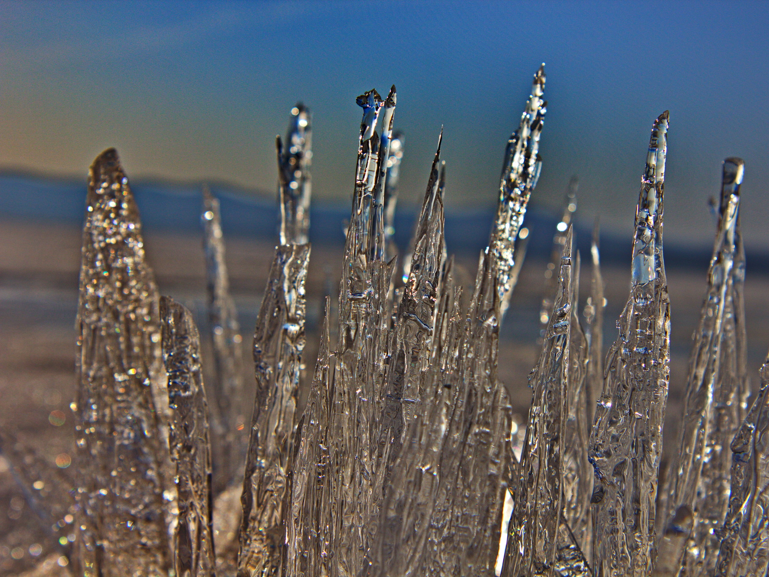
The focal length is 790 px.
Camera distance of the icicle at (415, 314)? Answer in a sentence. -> The estimated depth of the icicle at (415, 314) from the camera is 14.6 centimetres.
